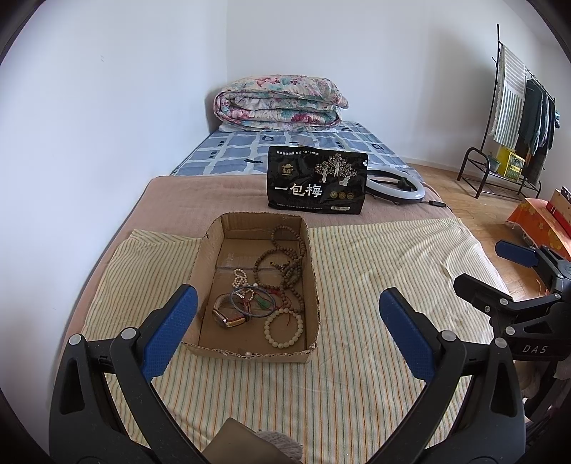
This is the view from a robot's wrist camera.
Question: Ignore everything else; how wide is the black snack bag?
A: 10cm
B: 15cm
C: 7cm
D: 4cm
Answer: B

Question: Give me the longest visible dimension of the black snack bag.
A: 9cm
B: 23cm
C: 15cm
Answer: B

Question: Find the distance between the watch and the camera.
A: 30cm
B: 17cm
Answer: A

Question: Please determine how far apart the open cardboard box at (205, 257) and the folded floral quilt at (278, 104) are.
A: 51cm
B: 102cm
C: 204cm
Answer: B

